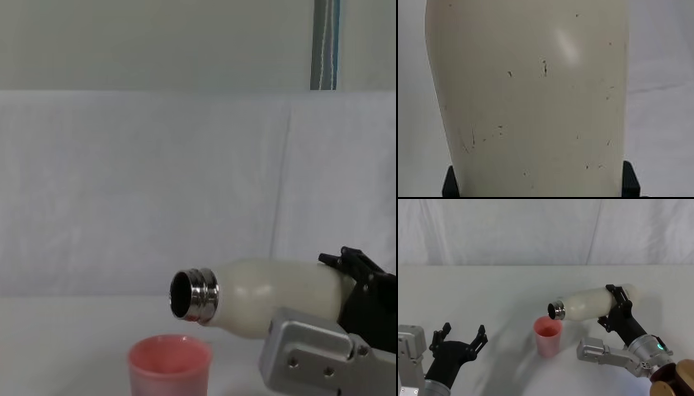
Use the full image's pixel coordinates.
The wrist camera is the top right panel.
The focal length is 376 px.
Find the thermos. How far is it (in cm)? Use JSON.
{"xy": [526, 47], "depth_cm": 10.3}
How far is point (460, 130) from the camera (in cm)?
12.6
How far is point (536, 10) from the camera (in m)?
0.100
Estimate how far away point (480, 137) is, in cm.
12.2
